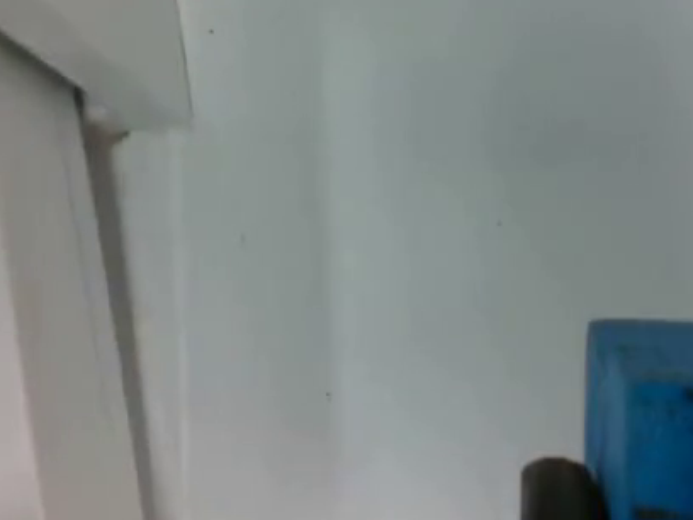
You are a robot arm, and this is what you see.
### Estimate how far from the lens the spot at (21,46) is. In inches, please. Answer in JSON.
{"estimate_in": 9.9}

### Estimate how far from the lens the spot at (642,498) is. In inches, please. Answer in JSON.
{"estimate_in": 3.7}

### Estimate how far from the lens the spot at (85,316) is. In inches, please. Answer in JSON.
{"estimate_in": 10.8}

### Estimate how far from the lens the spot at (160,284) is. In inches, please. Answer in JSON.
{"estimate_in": 12.2}

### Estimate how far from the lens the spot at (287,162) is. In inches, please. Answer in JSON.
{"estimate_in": 12.2}

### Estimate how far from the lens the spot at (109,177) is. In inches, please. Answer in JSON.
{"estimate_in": 12.4}

